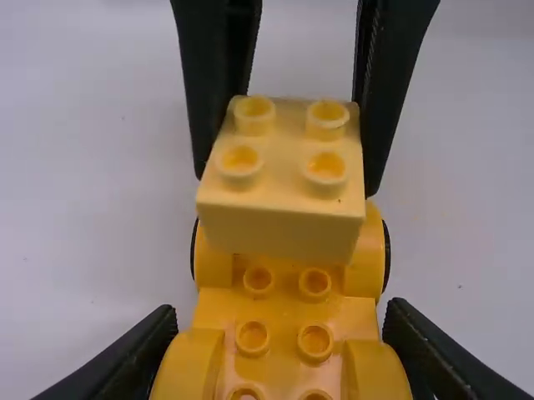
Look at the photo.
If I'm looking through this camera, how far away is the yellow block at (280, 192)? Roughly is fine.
about 7cm
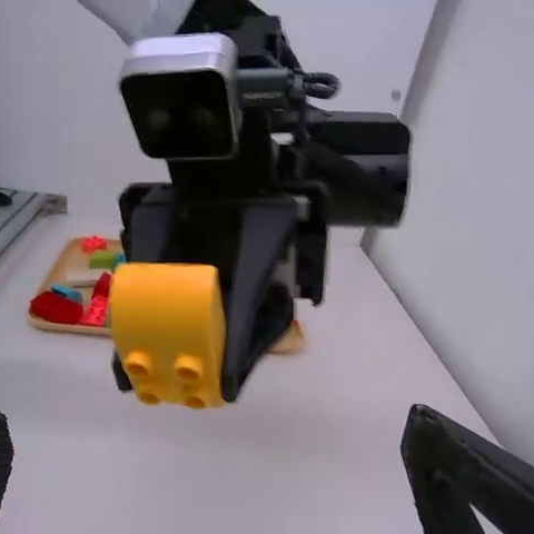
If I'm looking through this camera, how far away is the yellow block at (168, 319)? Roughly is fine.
about 13cm
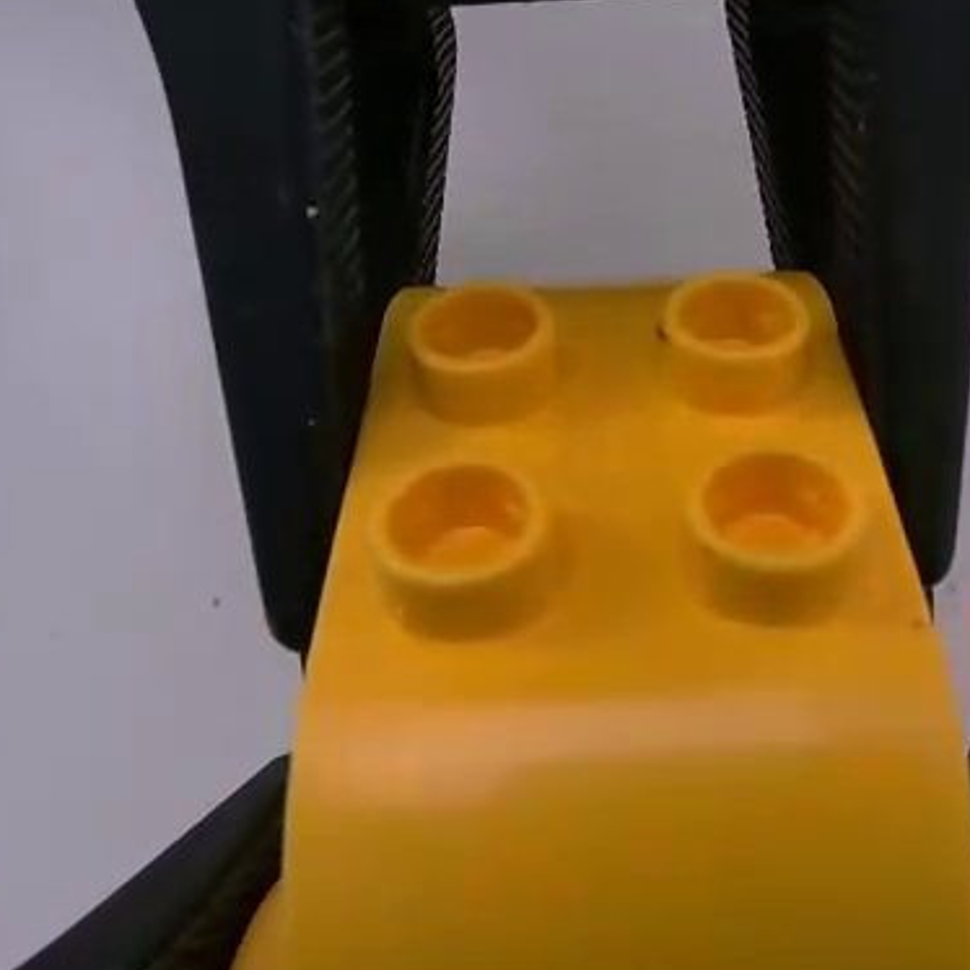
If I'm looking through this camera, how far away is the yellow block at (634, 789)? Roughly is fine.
about 5cm
